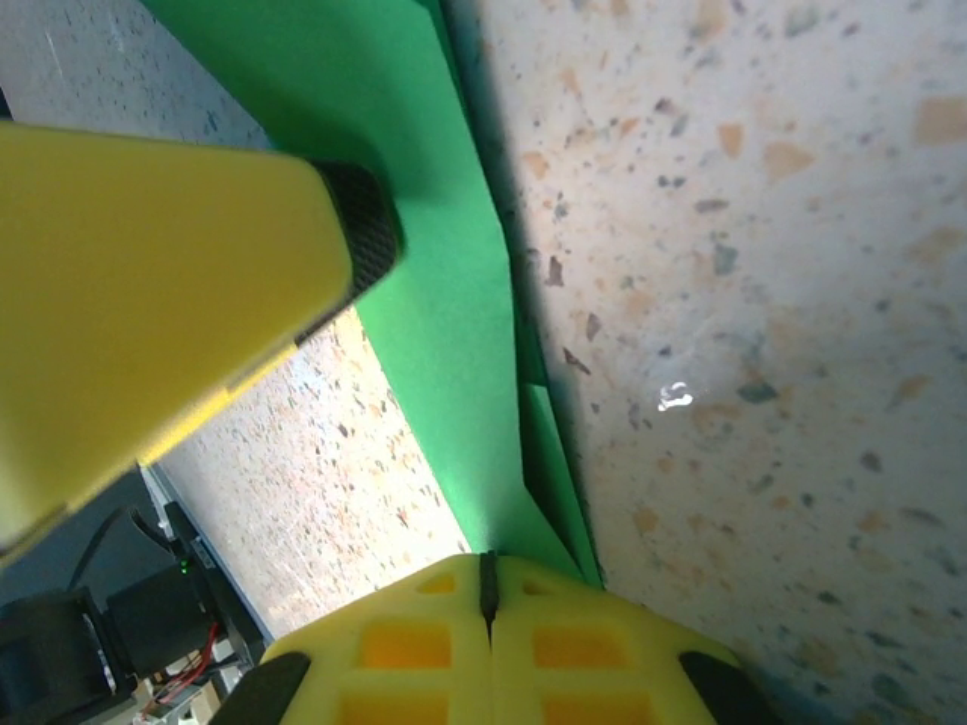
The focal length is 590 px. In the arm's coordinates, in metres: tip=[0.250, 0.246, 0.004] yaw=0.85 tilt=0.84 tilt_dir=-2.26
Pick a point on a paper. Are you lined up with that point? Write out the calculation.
Paper: pixel (438, 302)
Spot straight below the gripper: (509, 577)
Error right in the image ~ -0.011 m
Error up in the image ~ 0.045 m
Image right, in the arm's axes = (cos(yaw), sin(yaw)) = (cos(0.85), sin(0.85)) = (0.660, 0.751)
Image up, in the arm's axes = (-sin(yaw), cos(yaw)) = (-0.751, 0.660)
Move = error right * image right + error up * image up = -0.011 * (0.660, 0.751) + 0.045 * (-0.751, 0.660) = (-0.041, 0.021) m
New position = tip + move = (0.250, 0.246) + (-0.041, 0.021) = (0.209, 0.267) m
Length of the move = sqrt((-0.041)**2 + 0.021**2) = 0.046 m
Lined up (within 0.02 m)? 0.046 >= 0.02, so no
